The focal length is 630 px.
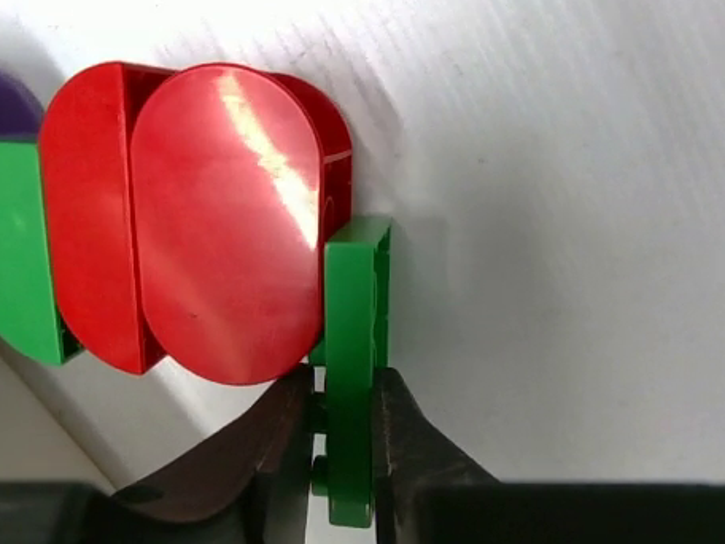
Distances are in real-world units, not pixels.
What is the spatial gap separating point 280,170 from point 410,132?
42 mm

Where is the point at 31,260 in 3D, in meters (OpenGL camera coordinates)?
(-0.068, 0.002, -0.128)

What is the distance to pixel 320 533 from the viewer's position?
0.577 feet

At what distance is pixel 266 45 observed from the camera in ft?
0.479

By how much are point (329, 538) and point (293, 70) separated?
12.7 centimetres

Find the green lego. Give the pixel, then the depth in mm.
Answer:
[352, 353], 124 mm

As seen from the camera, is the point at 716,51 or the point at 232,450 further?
the point at 716,51

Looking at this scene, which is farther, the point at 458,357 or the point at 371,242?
the point at 458,357

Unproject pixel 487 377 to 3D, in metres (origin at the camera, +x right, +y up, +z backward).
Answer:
(0.032, -0.027, -0.157)

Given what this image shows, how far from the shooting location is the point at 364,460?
129mm

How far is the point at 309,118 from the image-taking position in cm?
11.4

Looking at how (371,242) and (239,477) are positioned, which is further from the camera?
(371,242)

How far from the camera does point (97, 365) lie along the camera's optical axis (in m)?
0.172

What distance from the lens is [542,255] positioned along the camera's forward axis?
0.149m

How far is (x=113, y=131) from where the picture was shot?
0.118 meters

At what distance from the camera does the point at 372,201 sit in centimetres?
15.1

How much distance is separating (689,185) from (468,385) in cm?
7.0

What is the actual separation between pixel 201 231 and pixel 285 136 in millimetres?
25
